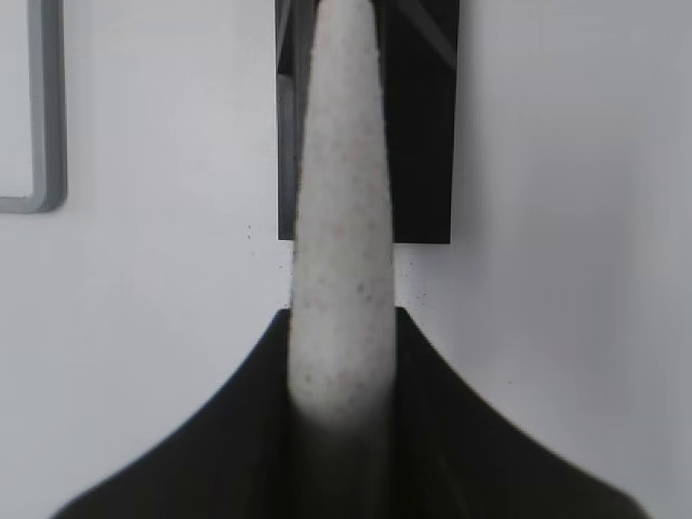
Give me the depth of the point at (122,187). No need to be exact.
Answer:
25 centimeters
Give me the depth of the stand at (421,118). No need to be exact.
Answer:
23 centimeters
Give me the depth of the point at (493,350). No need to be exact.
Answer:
25 centimeters
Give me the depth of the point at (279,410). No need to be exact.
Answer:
8 centimeters
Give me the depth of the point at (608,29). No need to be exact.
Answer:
23 centimeters
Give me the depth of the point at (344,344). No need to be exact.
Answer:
9 centimeters
